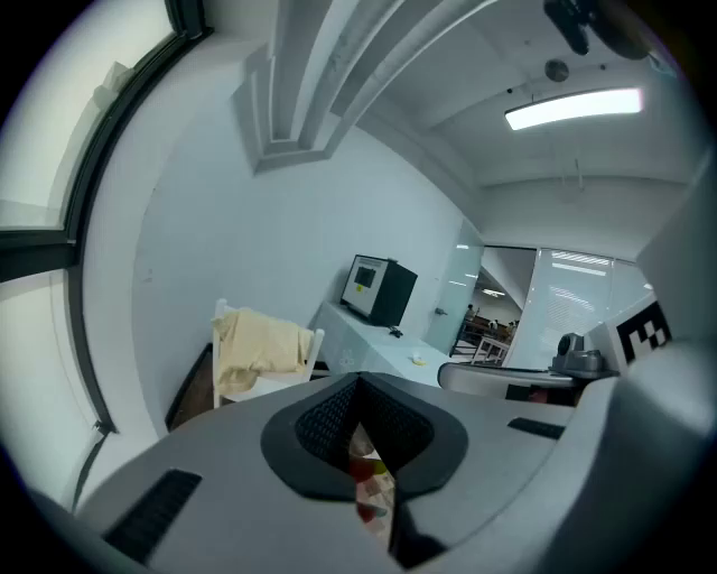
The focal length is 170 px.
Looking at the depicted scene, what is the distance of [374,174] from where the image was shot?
5.041 feet

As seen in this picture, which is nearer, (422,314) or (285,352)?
(285,352)

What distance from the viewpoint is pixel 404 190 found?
171.5 centimetres

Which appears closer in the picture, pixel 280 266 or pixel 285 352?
pixel 285 352

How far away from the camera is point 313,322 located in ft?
5.156

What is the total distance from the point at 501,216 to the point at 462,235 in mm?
958

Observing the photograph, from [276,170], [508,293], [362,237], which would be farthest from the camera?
[508,293]

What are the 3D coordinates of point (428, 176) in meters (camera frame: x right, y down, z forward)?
(0.965, -1.527, 1.955)

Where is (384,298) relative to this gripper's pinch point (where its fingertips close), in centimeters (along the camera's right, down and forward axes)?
(18.8, 2.0, 109.1)

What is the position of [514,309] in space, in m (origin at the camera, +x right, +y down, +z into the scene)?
(4.623, 0.629, 3.895)

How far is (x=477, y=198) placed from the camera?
97.58 inches

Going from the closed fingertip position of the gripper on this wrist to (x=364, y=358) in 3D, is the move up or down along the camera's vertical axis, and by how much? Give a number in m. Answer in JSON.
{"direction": "down", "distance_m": 0.306}

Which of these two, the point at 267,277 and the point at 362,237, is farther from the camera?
the point at 362,237

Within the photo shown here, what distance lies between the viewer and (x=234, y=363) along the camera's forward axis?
1.348 ft

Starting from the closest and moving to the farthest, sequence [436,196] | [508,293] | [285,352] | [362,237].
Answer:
[285,352] → [362,237] → [436,196] → [508,293]

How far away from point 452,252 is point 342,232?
5.379 ft

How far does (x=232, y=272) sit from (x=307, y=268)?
63.5cm

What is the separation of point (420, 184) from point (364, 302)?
5.364 ft

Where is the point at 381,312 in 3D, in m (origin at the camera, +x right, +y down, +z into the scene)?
(0.175, 0.173, 1.219)

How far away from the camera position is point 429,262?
80.69 inches

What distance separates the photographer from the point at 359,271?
4.513 ft

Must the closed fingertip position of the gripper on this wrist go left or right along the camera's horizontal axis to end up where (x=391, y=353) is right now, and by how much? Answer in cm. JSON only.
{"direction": "right", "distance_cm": 16.0}

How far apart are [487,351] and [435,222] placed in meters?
4.188

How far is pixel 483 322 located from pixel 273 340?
5941mm

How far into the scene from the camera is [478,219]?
8.334 feet

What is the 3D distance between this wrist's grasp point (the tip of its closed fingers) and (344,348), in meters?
0.969

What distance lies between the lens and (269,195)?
3.941 ft
